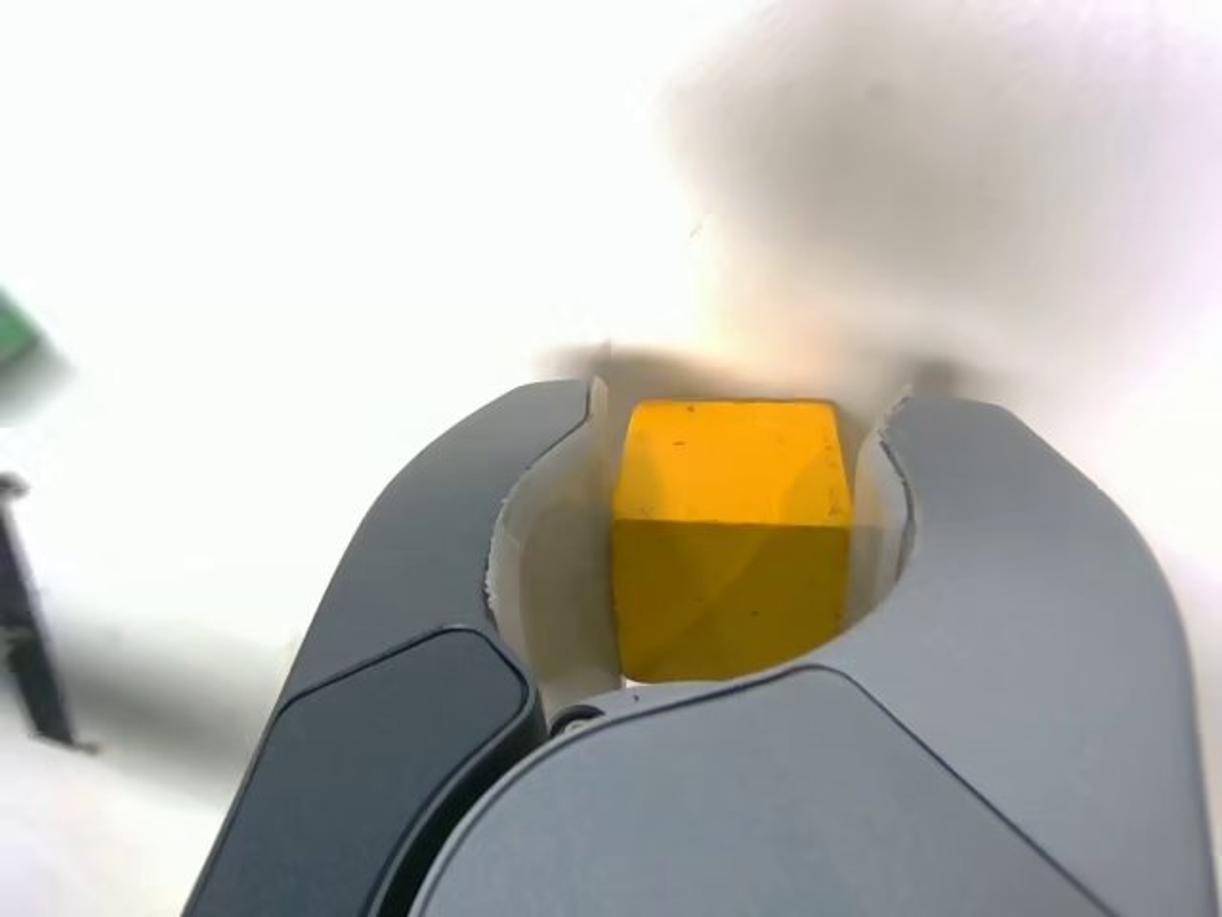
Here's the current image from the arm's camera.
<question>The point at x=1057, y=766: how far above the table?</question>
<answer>Approx. 103 mm.</answer>
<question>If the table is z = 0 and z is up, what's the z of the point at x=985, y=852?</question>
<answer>Approx. 110 mm.</answer>
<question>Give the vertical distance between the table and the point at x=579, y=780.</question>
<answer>Approx. 108 mm.</answer>
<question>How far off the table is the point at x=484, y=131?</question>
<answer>Approx. 0 mm.</answer>
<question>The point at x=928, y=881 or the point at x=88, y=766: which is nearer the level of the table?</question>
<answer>The point at x=88, y=766.</answer>
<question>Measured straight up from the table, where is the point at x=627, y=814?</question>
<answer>Approx. 110 mm.</answer>
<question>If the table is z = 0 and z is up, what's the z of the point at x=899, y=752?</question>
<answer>Approx. 103 mm.</answer>
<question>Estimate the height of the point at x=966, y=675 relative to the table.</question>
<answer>Approx. 95 mm.</answer>
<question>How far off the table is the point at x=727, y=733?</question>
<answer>Approx. 103 mm.</answer>
